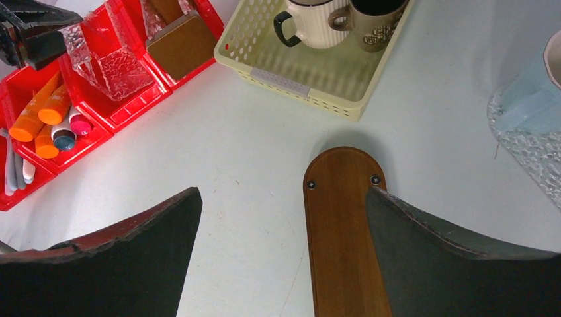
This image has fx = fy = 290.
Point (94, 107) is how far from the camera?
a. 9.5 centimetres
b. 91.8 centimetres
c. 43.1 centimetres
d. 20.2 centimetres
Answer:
c. 43.1 centimetres
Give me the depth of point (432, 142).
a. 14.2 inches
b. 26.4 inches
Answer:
a. 14.2 inches
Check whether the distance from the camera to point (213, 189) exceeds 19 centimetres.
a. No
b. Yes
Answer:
b. Yes
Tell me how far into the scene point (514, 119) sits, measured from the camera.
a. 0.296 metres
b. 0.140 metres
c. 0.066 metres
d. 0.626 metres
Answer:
a. 0.296 metres
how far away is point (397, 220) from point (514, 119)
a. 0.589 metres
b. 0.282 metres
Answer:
b. 0.282 metres
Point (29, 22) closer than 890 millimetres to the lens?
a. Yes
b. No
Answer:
a. Yes
